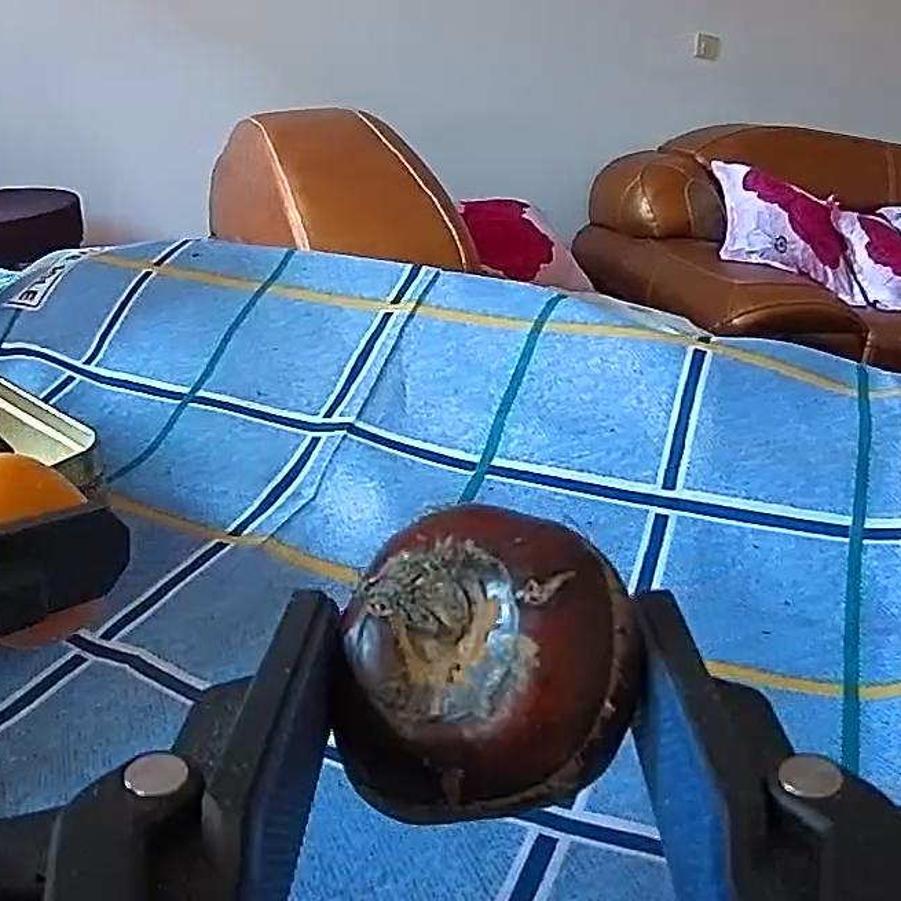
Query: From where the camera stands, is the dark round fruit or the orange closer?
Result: dark round fruit
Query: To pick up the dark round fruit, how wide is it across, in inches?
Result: 1.5
